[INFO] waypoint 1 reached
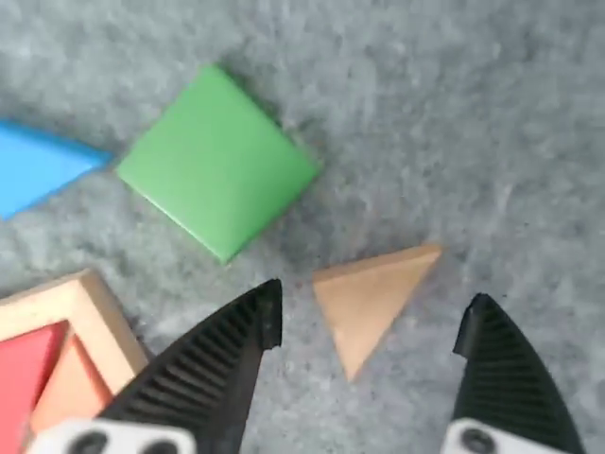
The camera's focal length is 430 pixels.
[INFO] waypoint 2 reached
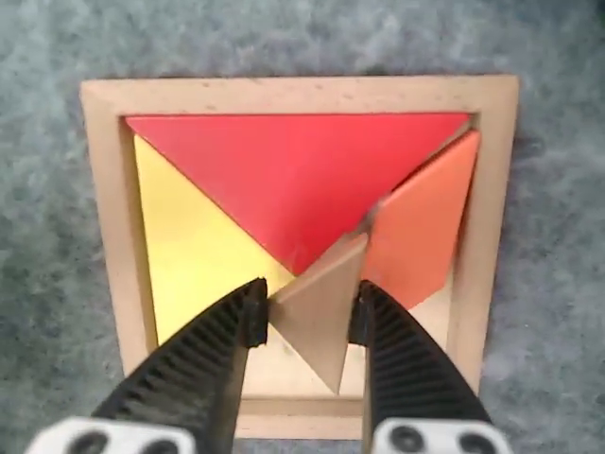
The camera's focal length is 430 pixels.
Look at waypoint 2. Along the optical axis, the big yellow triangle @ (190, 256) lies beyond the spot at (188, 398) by 6.6 centimetres.
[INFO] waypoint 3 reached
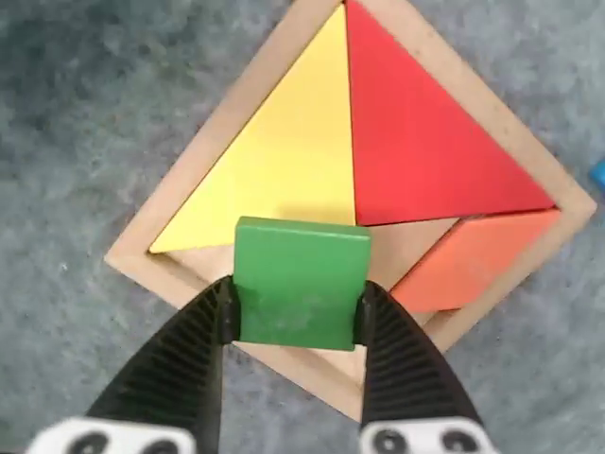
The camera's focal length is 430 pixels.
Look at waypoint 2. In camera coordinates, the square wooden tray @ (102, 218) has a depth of 14.3 centimetres.
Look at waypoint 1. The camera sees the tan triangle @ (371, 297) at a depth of 12.3 centimetres.
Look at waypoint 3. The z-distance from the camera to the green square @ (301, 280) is 12.4 centimetres.
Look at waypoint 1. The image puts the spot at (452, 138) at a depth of 11.4 centimetres.
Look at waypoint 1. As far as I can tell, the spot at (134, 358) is 13.0 centimetres from the camera.
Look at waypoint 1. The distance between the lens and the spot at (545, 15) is 10.4 centimetres.
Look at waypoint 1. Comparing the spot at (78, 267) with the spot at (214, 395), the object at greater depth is the spot at (78, 267).
